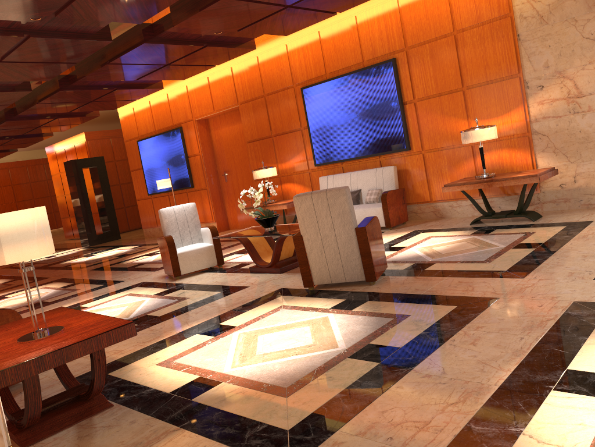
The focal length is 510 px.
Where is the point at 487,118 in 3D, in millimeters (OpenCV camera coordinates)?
(2676, -1189, 7264)

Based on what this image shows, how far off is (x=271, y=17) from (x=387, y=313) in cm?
474

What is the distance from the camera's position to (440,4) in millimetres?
7419

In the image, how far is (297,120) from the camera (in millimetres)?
9643

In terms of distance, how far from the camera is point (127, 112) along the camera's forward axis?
44.5ft

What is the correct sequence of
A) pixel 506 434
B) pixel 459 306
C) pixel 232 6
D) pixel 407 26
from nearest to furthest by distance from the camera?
pixel 506 434 < pixel 459 306 < pixel 232 6 < pixel 407 26

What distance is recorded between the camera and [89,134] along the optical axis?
16.9m

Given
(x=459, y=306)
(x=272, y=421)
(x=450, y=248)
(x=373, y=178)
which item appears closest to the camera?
(x=272, y=421)

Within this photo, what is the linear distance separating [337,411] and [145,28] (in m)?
6.28

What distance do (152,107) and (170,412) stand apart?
10.8 metres

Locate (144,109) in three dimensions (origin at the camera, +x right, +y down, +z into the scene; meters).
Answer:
(-3.84, -2.36, 12.97)

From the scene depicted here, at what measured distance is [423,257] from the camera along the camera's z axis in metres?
5.58

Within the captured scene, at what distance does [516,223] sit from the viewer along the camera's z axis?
6.50 metres

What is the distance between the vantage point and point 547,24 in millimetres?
6582

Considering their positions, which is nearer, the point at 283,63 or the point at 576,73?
the point at 576,73

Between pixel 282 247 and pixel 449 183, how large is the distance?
2561mm

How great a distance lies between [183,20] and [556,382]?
5.83 m

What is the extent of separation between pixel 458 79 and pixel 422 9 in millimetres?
1194

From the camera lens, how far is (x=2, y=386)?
2.45 m

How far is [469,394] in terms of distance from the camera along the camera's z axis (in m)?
2.49

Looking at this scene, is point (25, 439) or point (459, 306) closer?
point (25, 439)

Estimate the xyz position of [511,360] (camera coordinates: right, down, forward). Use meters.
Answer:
(1.15, 0.85, 2.77)

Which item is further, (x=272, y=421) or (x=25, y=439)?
(x=25, y=439)
